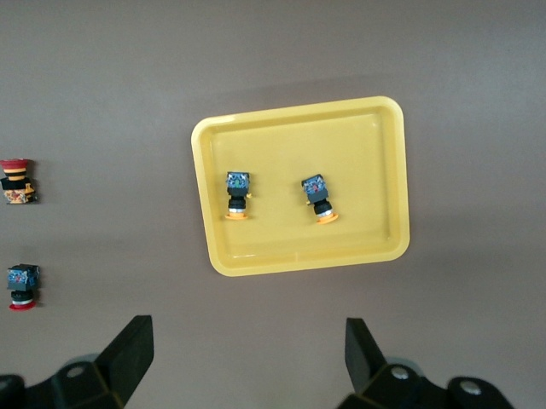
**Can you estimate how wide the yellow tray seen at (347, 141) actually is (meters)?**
Approx. 0.336 m

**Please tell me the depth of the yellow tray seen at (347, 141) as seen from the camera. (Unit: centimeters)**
Approx. 54.3 cm

